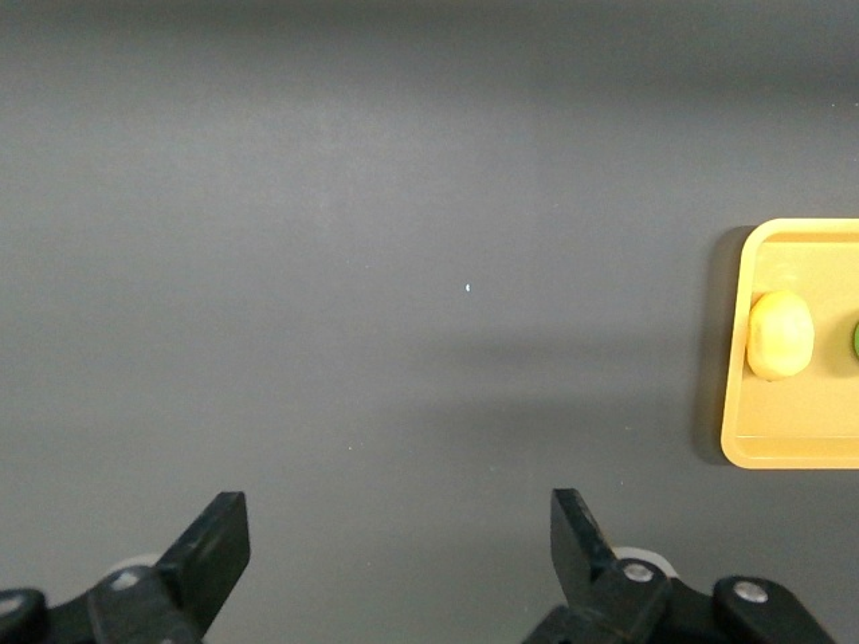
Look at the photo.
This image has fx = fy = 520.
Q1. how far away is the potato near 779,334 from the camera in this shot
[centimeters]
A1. Close to 50.3 centimeters.

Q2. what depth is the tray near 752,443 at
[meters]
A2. Its depth is about 0.570 meters.

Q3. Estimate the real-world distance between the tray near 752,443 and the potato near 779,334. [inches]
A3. About 5.5 inches, straight-line.

